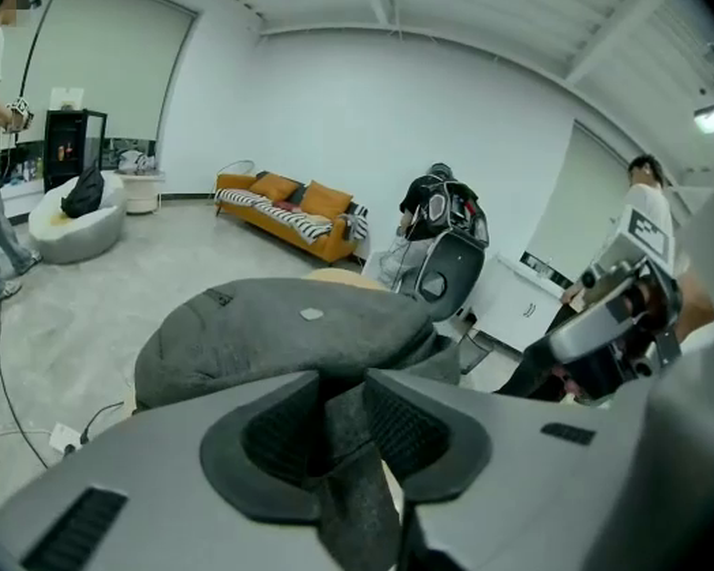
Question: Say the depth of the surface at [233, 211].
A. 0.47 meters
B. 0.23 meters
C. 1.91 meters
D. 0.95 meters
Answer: C

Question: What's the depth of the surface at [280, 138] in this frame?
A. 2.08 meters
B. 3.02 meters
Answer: A

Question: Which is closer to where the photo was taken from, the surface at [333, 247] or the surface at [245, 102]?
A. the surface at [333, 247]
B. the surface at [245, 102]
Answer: A

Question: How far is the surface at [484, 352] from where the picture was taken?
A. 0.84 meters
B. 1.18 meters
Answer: B

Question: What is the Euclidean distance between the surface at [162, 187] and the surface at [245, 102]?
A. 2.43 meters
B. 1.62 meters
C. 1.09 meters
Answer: B

